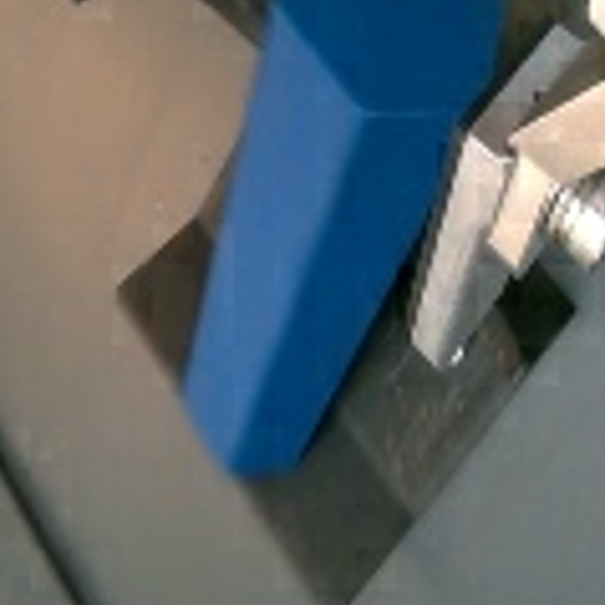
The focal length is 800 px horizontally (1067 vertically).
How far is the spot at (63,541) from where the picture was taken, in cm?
37.3cm
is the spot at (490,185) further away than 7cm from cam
Yes
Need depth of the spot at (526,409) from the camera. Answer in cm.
27.1cm
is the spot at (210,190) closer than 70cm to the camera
Yes
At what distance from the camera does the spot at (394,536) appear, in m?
0.282m
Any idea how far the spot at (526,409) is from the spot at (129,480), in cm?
17.3cm
